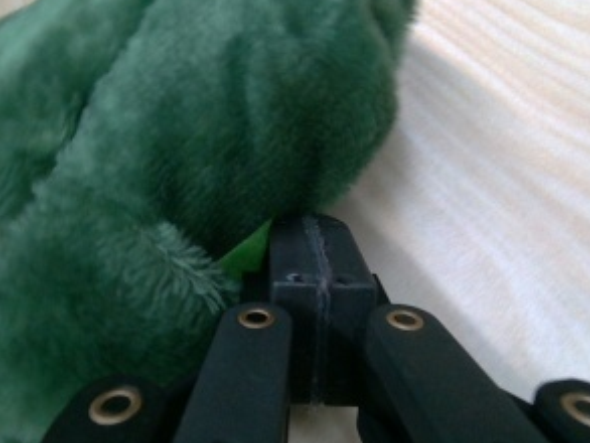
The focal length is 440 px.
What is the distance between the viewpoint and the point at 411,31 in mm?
158

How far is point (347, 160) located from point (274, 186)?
0.017m

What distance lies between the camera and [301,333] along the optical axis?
0.076m

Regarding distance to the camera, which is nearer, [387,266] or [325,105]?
[325,105]

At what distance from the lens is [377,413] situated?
6.9 cm

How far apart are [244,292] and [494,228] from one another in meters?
0.075

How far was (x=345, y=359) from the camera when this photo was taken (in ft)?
0.254

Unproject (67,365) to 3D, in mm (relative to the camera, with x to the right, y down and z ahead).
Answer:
(-42, 26, 77)

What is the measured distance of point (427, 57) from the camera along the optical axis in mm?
151

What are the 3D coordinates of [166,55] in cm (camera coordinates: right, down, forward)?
(-2.6, -3.4, 8.7)

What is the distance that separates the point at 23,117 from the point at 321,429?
9.4 centimetres

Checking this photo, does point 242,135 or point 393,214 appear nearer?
point 242,135

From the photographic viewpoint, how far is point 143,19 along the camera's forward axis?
0.297ft

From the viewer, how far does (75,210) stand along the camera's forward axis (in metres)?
0.083

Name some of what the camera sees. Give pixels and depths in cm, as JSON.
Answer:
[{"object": "plush", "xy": [137, 156], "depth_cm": 8.3}]

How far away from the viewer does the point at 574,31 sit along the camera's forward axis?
14.5 cm

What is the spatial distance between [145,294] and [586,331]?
0.101 metres
